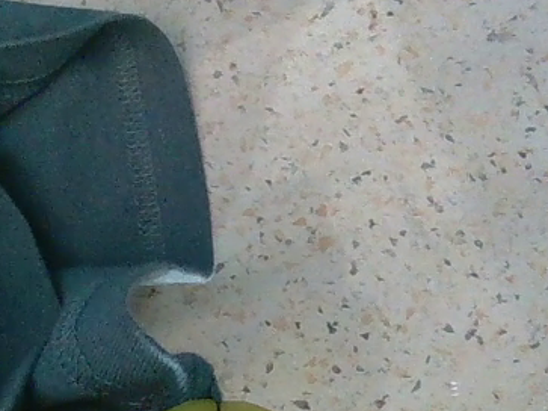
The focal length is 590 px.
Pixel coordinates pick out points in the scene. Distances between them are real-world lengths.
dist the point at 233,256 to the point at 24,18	8.7cm
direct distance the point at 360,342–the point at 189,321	4.6cm
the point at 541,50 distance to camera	16.2cm
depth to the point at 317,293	16.2cm
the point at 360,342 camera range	16.1cm
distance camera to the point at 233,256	16.2cm
